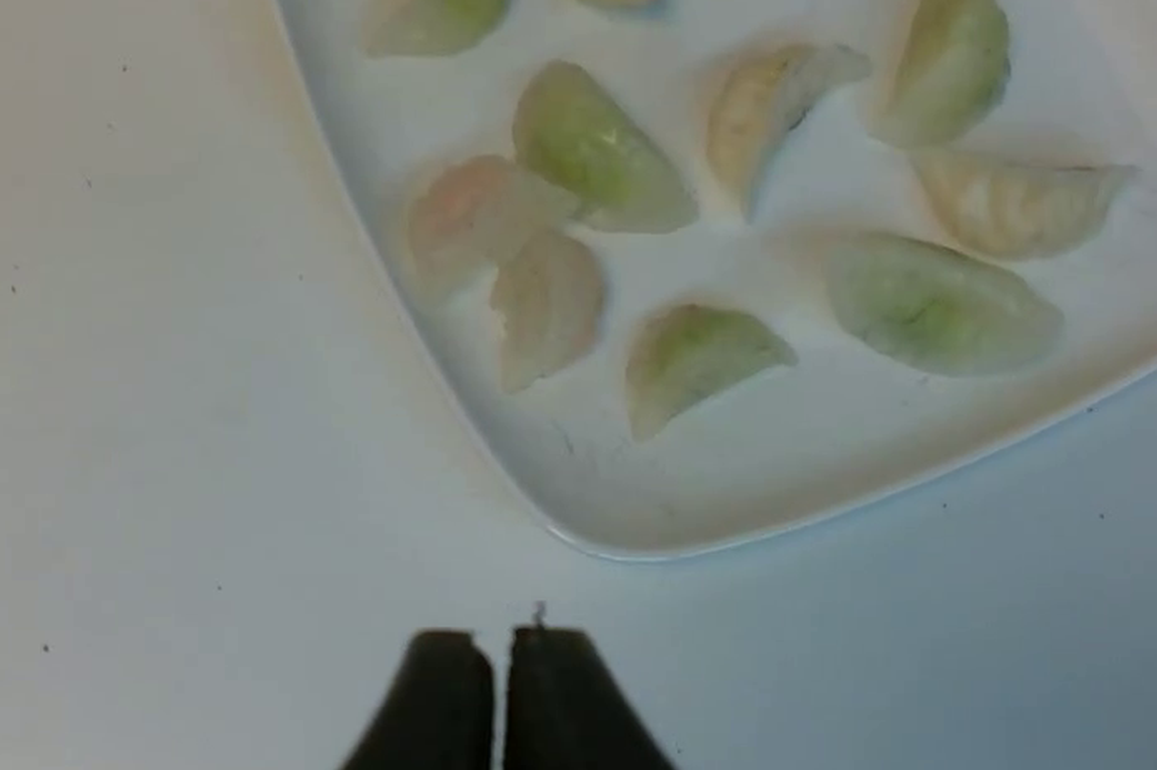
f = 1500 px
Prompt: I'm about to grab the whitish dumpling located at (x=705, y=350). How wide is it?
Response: About 2.6 centimetres.

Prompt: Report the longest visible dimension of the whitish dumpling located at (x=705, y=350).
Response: About 4.0 centimetres.

